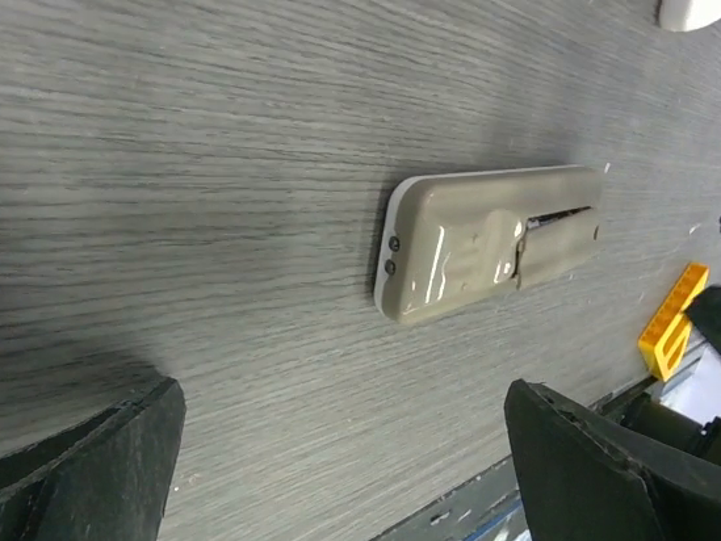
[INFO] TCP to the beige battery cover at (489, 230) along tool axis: 6.5 centimetres.
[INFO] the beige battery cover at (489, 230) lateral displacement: Right: 4.6 centimetres.
